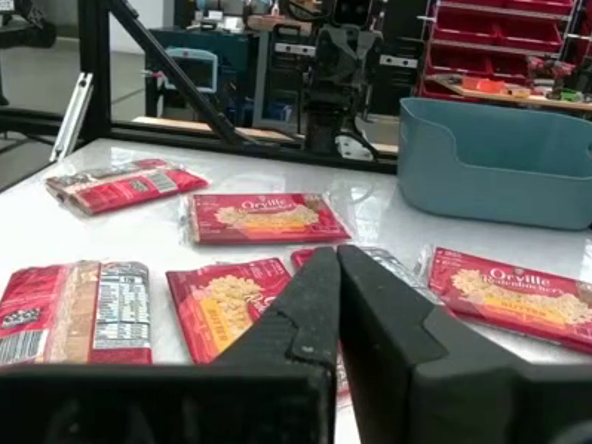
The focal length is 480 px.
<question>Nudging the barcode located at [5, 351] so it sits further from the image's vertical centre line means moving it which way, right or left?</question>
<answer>left</answer>
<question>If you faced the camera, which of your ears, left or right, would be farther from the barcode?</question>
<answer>left</answer>
